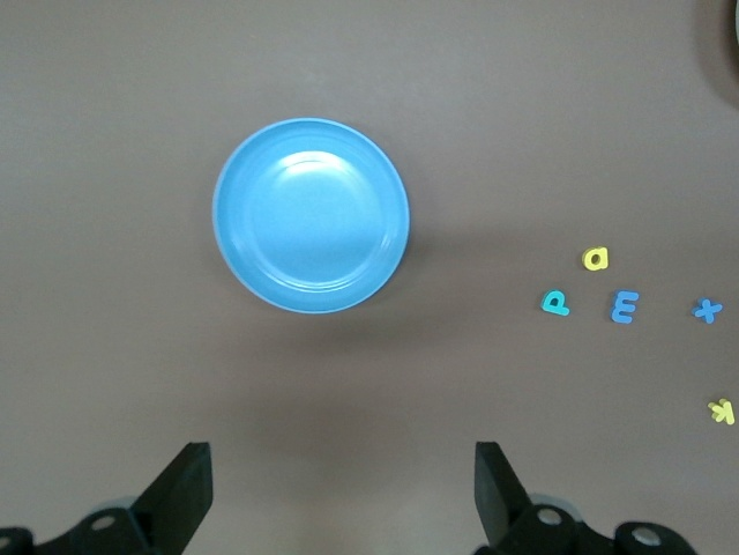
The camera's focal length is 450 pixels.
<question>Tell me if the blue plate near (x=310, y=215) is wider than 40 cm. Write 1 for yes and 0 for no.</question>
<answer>0</answer>
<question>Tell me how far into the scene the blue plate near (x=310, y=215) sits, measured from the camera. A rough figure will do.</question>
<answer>0.47 m</answer>
